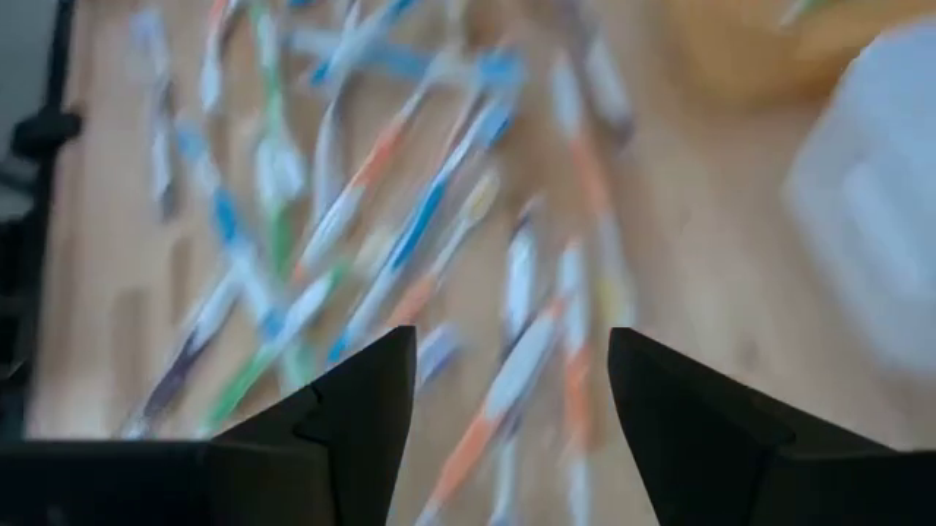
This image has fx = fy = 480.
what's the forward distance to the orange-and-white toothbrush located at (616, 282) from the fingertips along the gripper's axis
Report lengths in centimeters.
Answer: 14 cm
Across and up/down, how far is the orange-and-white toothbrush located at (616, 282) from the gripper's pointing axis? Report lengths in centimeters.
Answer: 7 cm right, 4 cm down
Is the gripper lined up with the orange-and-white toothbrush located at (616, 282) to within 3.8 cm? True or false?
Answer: false
